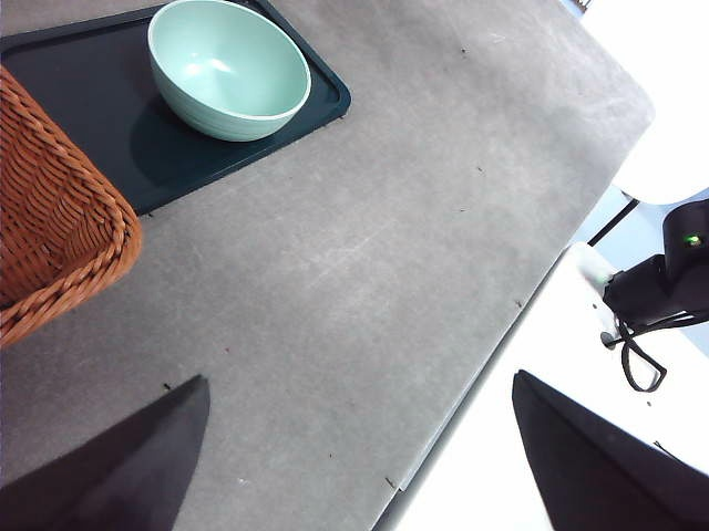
the teal bowl located at (230, 70) horizontal offset from tool tip ... Left: 115 millimetres
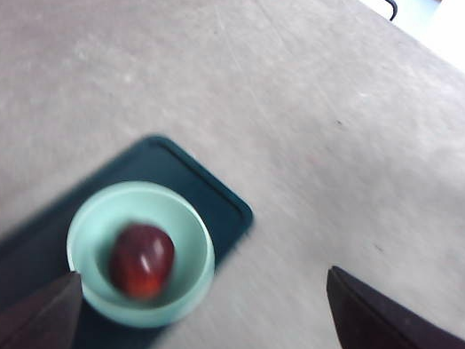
the plum horizontal offset from tool tip ... Left: 57 millimetres
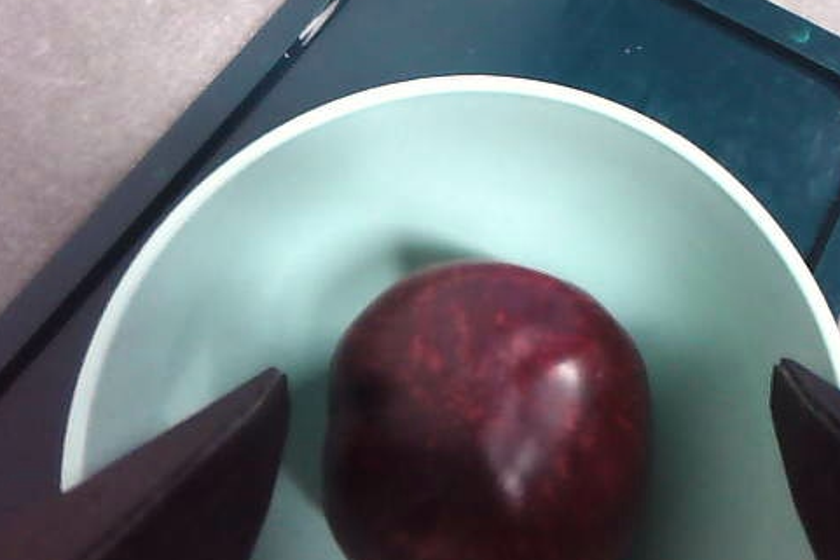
the plum horizontal offset from tool tip ... Left: 8 millimetres
